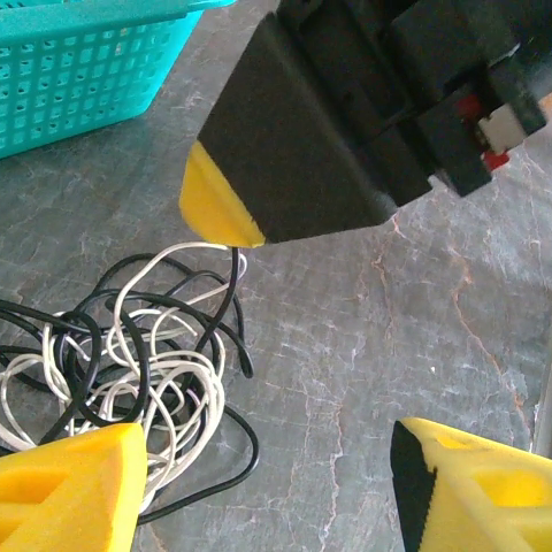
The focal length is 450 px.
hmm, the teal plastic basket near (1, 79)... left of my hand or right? left
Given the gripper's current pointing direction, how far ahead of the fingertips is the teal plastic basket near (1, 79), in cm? approximately 15.1 centimeters
